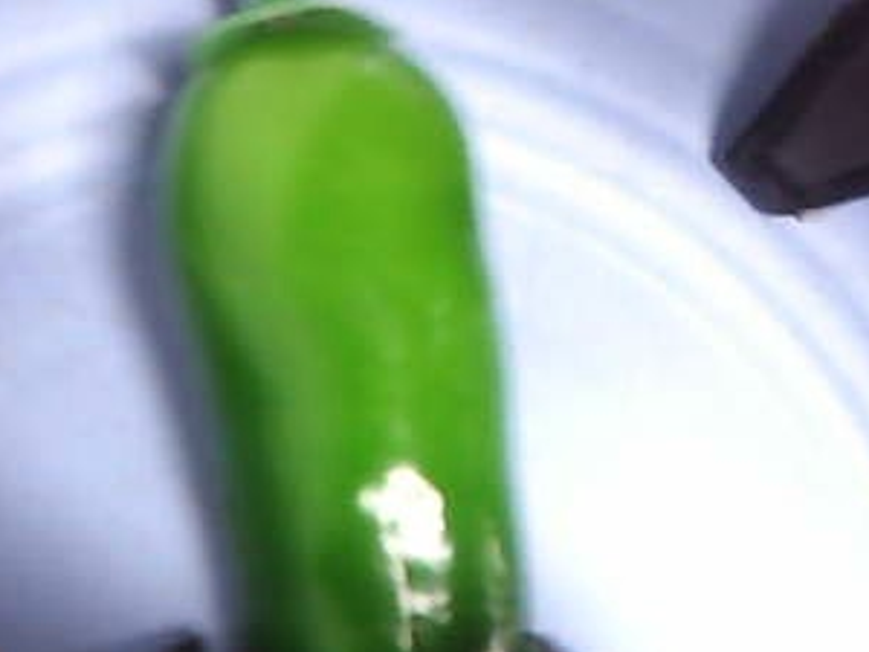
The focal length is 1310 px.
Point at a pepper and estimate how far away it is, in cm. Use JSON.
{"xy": [325, 253], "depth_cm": 12.6}
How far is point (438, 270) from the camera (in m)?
0.129
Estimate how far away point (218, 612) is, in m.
0.144
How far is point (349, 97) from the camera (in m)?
0.128
